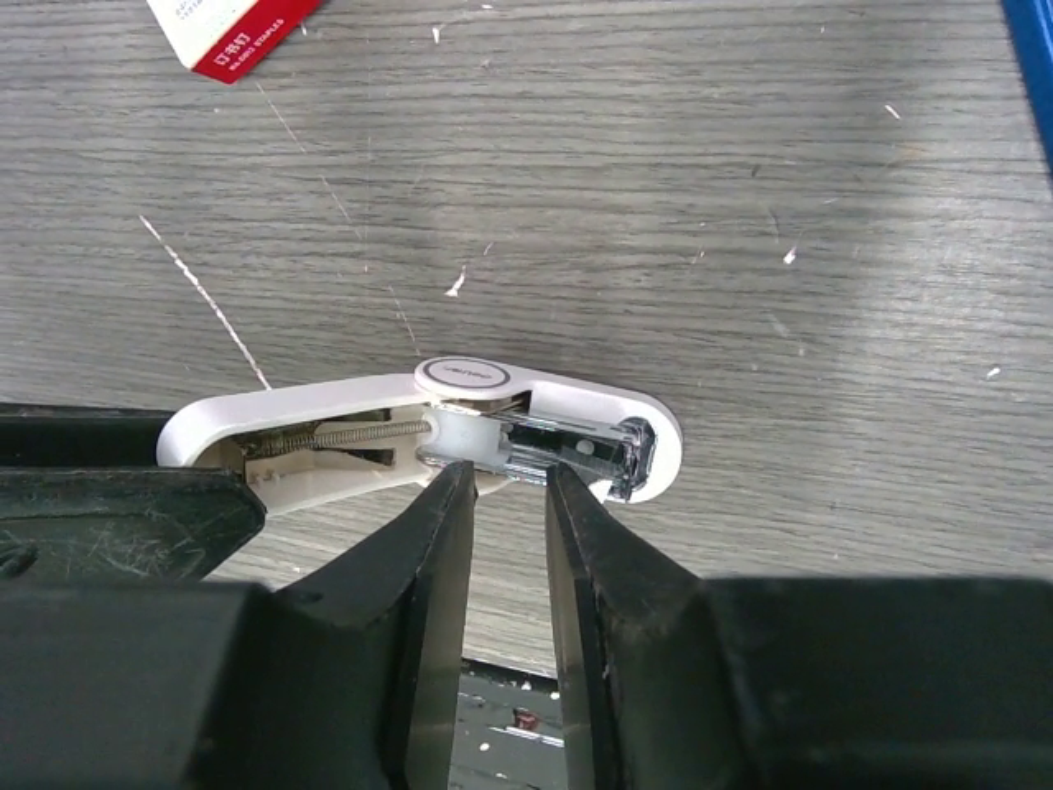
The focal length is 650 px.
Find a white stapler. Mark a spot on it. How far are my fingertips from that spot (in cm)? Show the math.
Where the fingertips would meet: pixel (508, 480), depth: about 14.9 cm
White stapler: pixel (308, 445), depth: about 13.9 cm
Forward = object depth - fingertip depth = 13.9 - 14.9 = -1.0 cm
Right of the fingertips: about -4.3 cm
Down from the fingertips: about -0.9 cm
Distance = sqrt(forward^2 + right^2 + down^2) = sqrt((-1.0)^2 + (-4.3)^2 + (-0.9)^2) = 4.5 cm
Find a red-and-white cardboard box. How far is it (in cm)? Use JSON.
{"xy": [218, 37], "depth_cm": 14.5}
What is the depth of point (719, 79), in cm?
13.5
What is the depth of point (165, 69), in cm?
16.9
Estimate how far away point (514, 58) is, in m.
0.14
